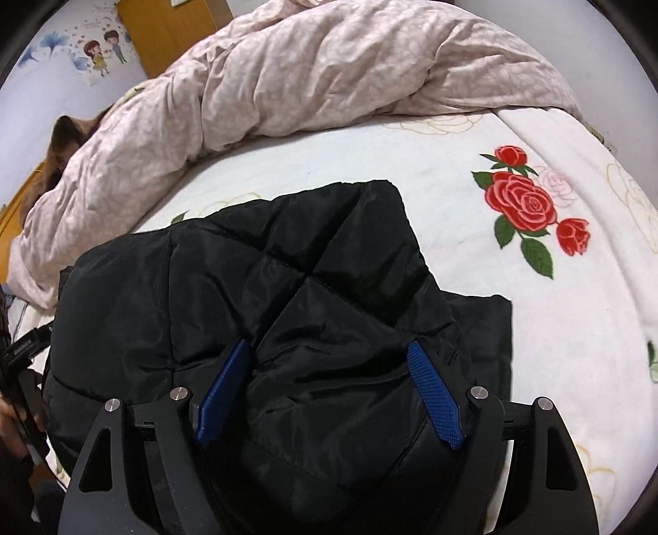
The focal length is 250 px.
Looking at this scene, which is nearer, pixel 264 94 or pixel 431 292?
pixel 431 292

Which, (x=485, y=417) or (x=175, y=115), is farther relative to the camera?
(x=175, y=115)

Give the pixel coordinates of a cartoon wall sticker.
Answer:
(103, 49)

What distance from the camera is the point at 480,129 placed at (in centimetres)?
28.3

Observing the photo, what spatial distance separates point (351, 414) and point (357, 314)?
0.158 ft

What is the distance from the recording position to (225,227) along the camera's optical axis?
142mm

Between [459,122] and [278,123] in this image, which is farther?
[278,123]

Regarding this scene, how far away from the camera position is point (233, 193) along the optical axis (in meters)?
0.353

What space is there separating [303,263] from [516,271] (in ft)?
0.593

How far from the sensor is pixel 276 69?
29.8 centimetres

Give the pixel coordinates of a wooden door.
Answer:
[172, 29]

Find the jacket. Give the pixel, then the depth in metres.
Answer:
(263,296), 0.127 metres

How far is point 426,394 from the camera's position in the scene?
87 mm

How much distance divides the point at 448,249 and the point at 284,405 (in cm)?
18.6

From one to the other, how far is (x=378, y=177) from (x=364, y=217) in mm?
182

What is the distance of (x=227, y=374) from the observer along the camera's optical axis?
3.40 inches

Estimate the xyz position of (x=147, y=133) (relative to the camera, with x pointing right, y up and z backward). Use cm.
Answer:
(-33.9, 26.7, -33.0)

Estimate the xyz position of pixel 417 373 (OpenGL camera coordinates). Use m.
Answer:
(0.039, -0.042, -0.098)

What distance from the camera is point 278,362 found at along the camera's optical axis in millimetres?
113

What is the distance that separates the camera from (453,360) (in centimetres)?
11.9
